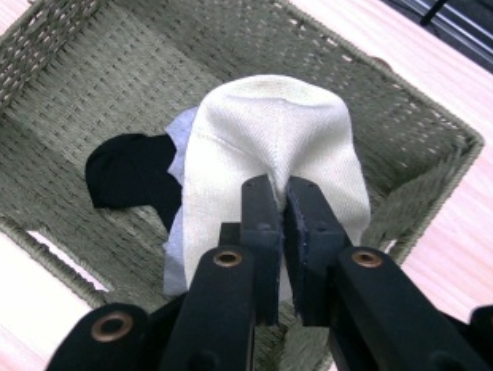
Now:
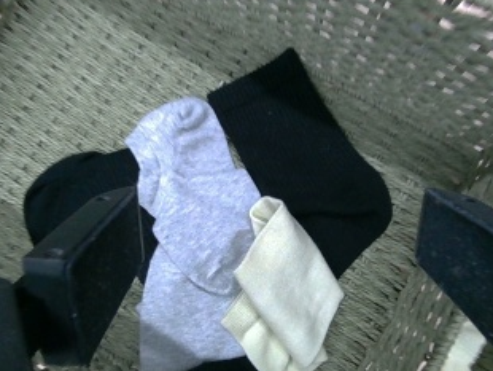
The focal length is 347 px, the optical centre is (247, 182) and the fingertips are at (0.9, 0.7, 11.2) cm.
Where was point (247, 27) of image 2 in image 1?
[260, 61]
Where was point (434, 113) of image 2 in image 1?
[378, 139]
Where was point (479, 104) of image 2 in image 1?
[402, 137]
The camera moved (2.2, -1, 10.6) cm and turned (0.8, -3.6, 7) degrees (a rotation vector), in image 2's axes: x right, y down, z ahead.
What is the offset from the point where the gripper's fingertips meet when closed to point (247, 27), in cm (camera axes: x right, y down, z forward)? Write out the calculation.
In image 1: (260, 61)
Lens distortion: small
Without the rotation = (260, 61) rotated by (-0.8, 3.6, -7) degrees = (267, 64)
Disparity in y = 64 - 27 = 37 px
Pixels from centre = 64 - 182 = -118 px
Depth = (focal length × move down - pixels from centre × move ahead) / disparity = (347 × (-1) - (-118) × 10.6) / 37 = (-347 - (-1250.8)) / 37 = 903.8 / 37 = 24.4 cm
Right of the camera = (x - centre x) × depth / focal length = (247 - 247) × 24.4 / 347 = 0.0 cm
Down from the camera = (y - centre y) × depth / focal length = (27 - 182) × 24.4 / 347 = -10.9 cm
Offset = (right, down, depth) - fingertips = (0.0, -10.9, 24.4) - (0.9, 0.7, 11.2) = (-0.9, -11.6, 13.2) cm
Between the fingers? no
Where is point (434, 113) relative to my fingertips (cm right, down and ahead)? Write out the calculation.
In image 1: (378, 139)
Lens distortion: small
Without the rotation = (378, 139) rotated by (-0.8, 3.6, -7) degrees = (397, 126)
Disparity in x = 397 - 434 = -37 px
Pixels from centre = 397 - 247 = 150 px
Depth = (focal length × move right - pixels from centre × move ahead) / disparity = (347 × 2.2 - 150 × 10.6) / (-37) = (763.4 - 1590) / (-37) = -826.6 / (-37) = 22.3 cm
Right of the camera = (x - centre x) × depth / focal length = (434 - 247) × 22.3 / 347 = 12.0 cm
Down from the camera = (y - centre y) × depth / focal length = (113 - 182) × 22.3 / 347 = -4.4 cm
Offset = (right, down, depth) - fingertips = (12.0, -4.4, 22.3) - (0.9, 0.7, 11.2) = (11.1, -5.1, 11.1) cm
Between the fingers? no
